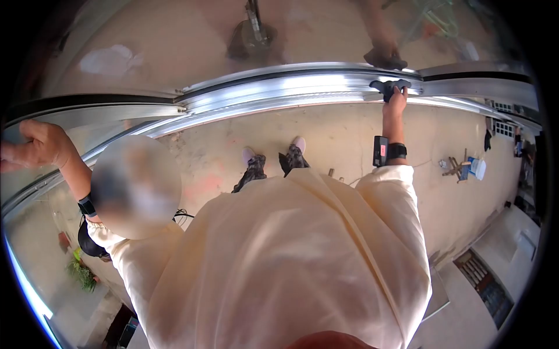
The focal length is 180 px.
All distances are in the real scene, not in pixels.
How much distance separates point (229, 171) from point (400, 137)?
126.4 centimetres

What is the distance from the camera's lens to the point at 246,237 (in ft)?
0.760

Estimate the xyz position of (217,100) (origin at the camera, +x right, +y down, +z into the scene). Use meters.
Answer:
(-0.197, -0.269, 0.572)

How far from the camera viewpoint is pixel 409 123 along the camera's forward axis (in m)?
1.165

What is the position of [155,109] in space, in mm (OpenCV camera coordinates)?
(-336, -190, 404)

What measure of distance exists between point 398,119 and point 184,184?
1587 millimetres

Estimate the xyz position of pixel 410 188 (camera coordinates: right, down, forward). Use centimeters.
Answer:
(30.7, 2.7, 31.8)

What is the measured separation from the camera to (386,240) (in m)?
0.204

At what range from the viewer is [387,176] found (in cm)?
32.9

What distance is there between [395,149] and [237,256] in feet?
1.279

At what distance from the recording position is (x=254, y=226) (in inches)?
9.65

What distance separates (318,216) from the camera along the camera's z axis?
0.249 meters

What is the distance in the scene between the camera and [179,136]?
1277mm

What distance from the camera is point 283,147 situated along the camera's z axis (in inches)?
52.36

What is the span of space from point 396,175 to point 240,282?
13.79 inches

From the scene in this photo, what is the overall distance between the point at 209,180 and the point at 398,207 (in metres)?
1.415

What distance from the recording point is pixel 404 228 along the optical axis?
0.726ft
